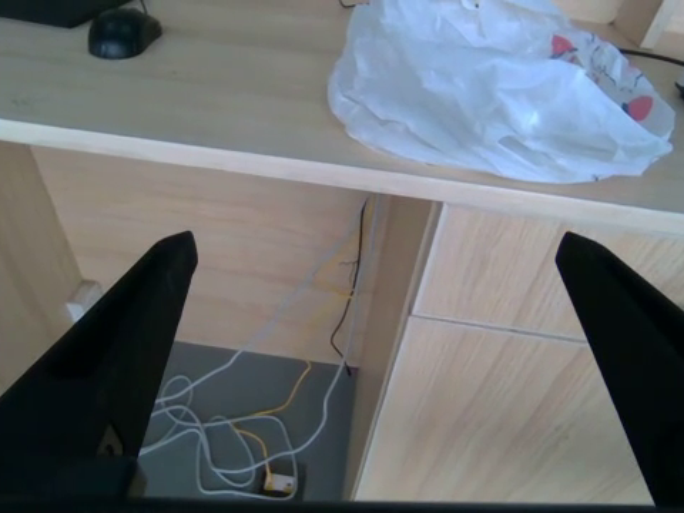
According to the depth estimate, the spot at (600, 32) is 66.6 cm from the camera.
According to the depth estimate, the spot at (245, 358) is 128.5 cm from the camera.
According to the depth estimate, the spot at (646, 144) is 26.3 cm from the camera.
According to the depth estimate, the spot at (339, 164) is 33.3 cm from the camera.
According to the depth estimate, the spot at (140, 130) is 34.6 cm from the camera.
